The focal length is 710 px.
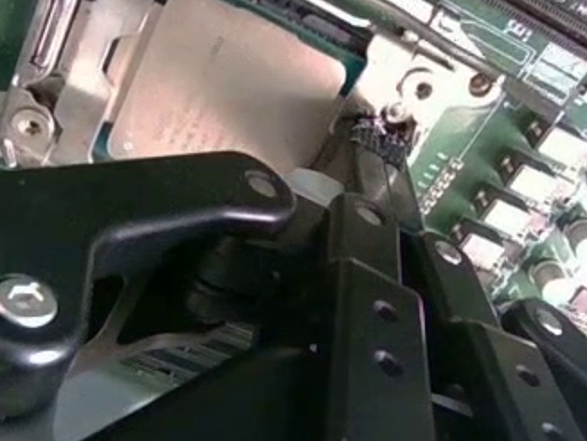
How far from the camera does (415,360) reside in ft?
0.286

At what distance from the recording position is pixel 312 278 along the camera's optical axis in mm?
105

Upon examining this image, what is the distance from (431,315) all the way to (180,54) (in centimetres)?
7.2

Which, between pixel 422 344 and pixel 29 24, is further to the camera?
pixel 29 24

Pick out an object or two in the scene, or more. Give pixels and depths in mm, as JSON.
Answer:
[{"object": "silver cpu cover", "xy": [85, 6], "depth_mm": 139}]

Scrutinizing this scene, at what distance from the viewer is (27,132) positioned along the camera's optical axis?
15.4 centimetres

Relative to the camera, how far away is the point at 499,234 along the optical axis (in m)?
0.168

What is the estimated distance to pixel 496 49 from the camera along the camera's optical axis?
0.482ft

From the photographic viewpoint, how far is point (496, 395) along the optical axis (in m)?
0.088

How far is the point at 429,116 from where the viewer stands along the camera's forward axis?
0.151 m

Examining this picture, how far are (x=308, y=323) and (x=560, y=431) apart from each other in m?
0.034

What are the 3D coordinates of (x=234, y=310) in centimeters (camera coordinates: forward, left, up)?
(11.0, 0.9, -1.4)

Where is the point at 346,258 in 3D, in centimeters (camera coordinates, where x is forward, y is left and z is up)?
(10.3, -0.8, -0.5)

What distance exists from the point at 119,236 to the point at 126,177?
0.013m

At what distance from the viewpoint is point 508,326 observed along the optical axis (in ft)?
0.393

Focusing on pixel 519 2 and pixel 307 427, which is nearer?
pixel 307 427

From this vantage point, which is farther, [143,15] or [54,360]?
[143,15]

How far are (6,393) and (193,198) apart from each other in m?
0.041
